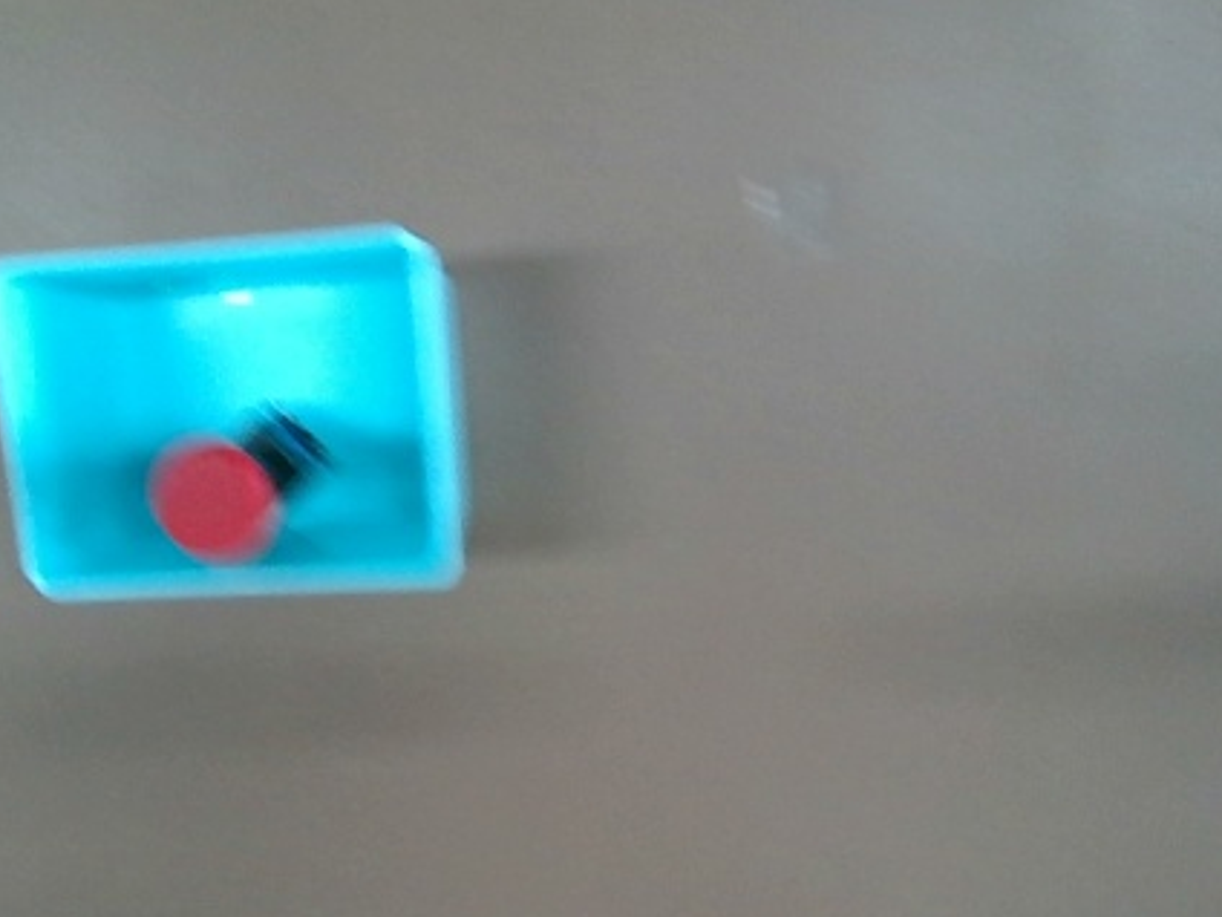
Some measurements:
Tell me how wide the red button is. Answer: A grasp on the red button requires a jaw opening of about 0.040 metres.
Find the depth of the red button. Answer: The estimated depth of the red button from the camera is 0.352 metres.
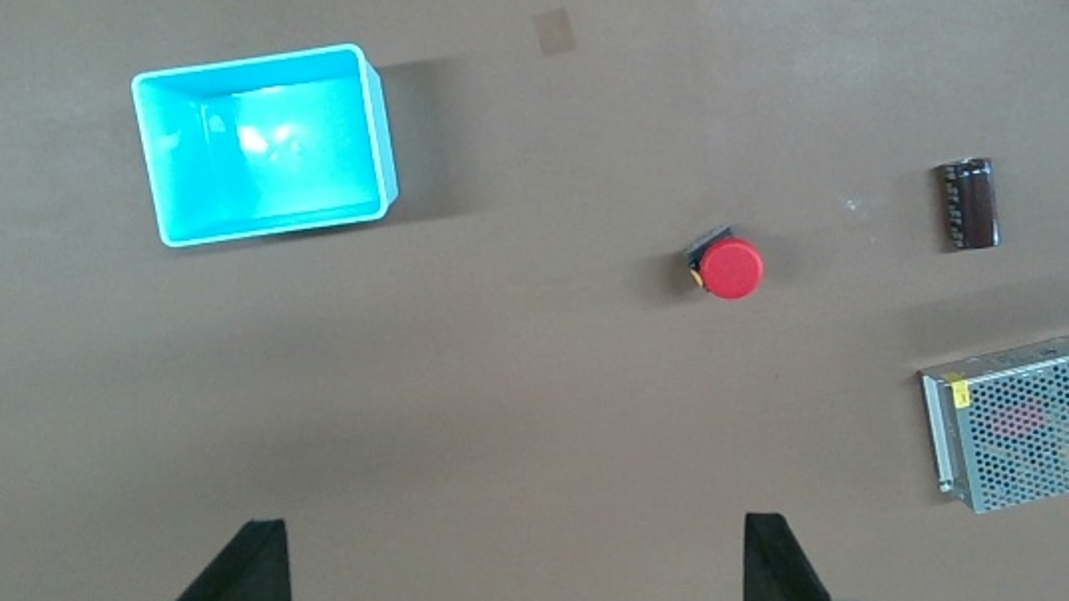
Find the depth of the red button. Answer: The estimated depth of the red button from the camera is 0.482 metres.
